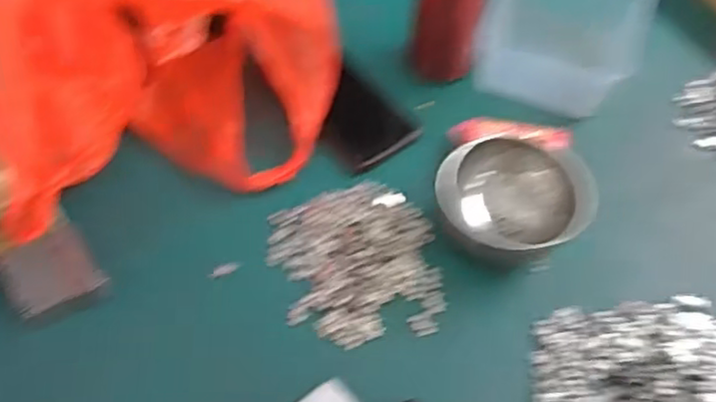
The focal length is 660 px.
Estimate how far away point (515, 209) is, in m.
0.516
